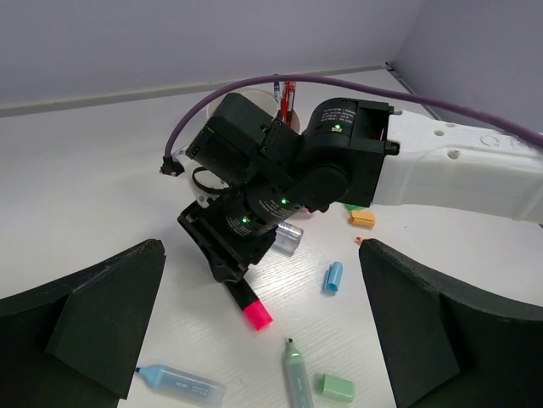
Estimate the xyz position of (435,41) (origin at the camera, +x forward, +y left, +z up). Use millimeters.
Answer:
(819, -403, 417)

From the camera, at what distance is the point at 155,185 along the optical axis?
1.675 feet

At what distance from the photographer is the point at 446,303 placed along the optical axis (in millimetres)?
77

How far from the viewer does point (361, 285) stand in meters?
0.495

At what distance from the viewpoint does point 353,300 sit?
1.567 feet

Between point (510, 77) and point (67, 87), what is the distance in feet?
2.871

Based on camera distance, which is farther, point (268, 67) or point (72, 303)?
point (268, 67)

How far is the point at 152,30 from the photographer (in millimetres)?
563

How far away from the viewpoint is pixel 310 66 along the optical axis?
805 mm

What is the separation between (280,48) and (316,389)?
653 millimetres

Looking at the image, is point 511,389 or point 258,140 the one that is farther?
point 258,140

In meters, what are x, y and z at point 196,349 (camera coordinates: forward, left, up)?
(0.393, 0.092, -0.167)

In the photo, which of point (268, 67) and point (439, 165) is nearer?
point (439, 165)

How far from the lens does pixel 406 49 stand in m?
0.895

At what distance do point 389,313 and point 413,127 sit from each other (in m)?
0.181

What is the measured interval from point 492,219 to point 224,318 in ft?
1.816

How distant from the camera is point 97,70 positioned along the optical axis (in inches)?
22.60
